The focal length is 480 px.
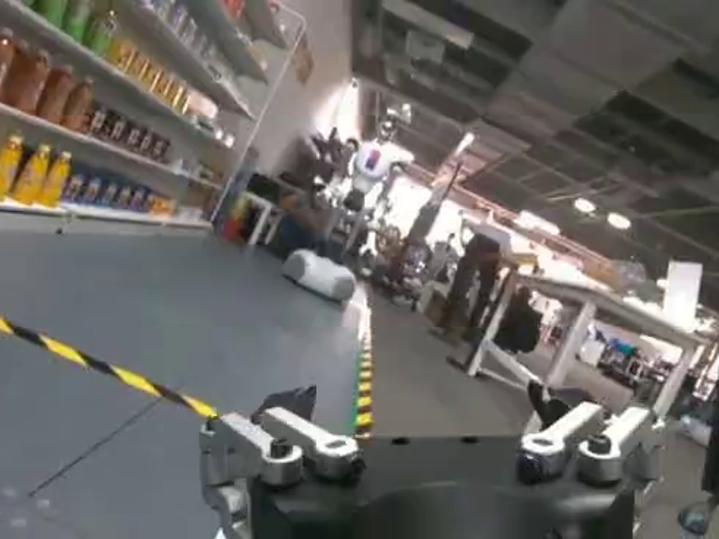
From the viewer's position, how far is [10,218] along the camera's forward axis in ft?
6.260

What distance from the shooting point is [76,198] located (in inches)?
94.14

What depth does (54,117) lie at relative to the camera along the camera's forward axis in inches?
76.59

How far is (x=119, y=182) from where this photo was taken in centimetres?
271.5
